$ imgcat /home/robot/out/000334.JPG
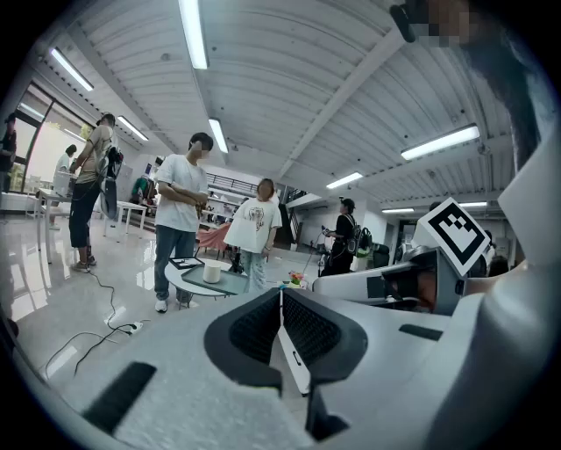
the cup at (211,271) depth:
1.9 feet
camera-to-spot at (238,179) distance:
15.2 feet
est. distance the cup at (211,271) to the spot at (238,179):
15.2 feet
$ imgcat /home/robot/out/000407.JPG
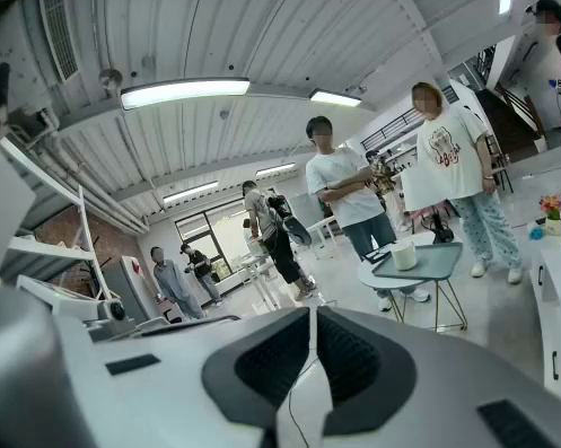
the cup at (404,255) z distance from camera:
1.7 feet
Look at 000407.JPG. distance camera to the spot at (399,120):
10.6 feet
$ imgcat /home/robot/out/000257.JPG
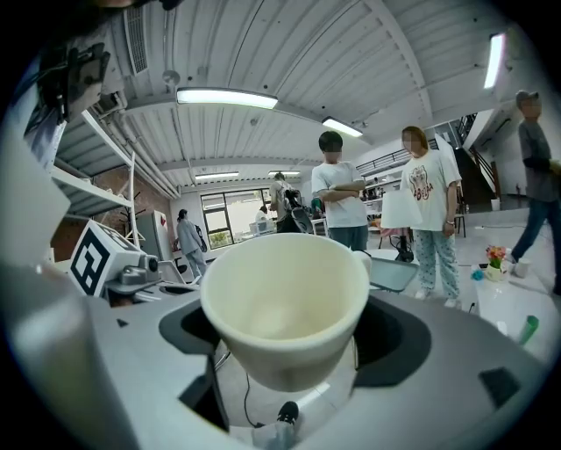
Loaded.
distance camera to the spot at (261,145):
9.9 feet
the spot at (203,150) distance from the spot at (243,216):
9.2 feet
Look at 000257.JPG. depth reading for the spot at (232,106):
5.3 feet
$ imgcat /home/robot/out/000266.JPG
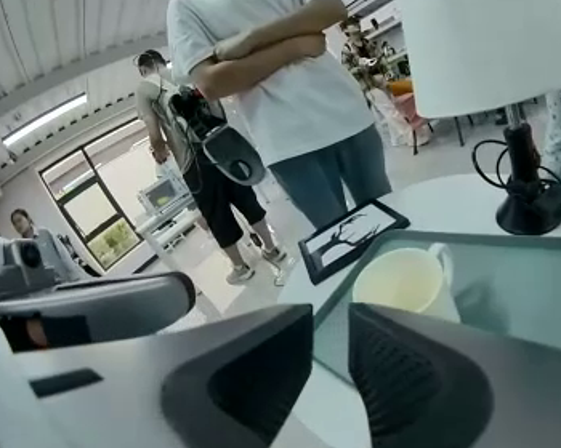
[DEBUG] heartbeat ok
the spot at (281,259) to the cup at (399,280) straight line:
5.9 feet
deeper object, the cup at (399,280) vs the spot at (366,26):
the spot at (366,26)
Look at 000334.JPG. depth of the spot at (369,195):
13.4 feet
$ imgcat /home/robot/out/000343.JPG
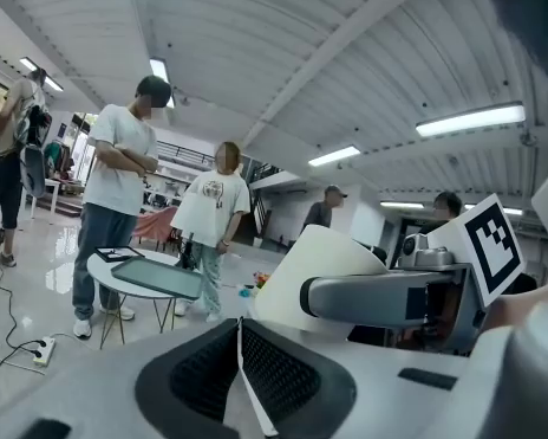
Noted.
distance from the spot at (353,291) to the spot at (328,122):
11.0 feet
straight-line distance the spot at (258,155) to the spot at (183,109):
6.9 feet
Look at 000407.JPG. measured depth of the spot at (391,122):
11.2 feet
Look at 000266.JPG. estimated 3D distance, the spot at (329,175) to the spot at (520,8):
1.9 feet
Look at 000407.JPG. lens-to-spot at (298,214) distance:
16.9 feet
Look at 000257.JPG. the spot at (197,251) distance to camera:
7.3 feet
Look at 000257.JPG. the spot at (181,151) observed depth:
7.5 feet
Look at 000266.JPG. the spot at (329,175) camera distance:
2.2 feet
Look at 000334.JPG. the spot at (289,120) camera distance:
6.7 feet
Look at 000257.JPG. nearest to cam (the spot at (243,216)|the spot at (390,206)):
the spot at (390,206)
